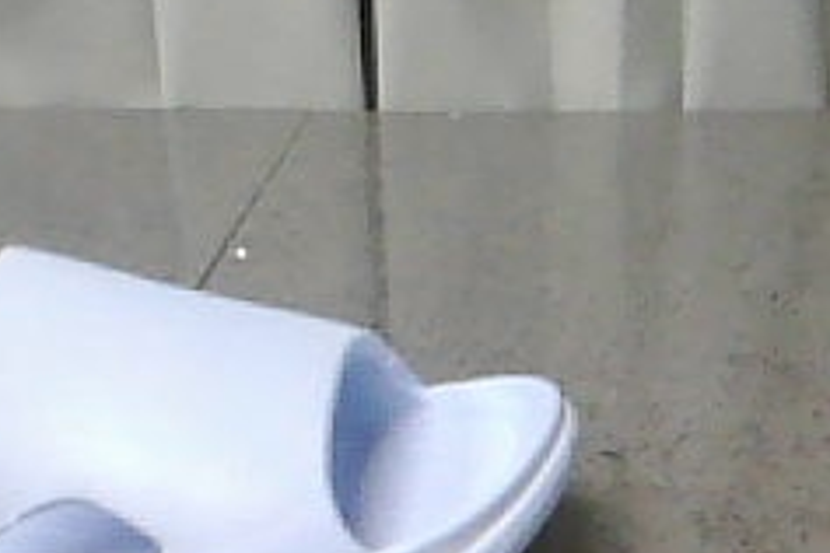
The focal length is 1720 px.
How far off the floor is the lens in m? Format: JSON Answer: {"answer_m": 0.164}
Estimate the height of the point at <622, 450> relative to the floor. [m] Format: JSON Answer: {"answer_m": 0.000}
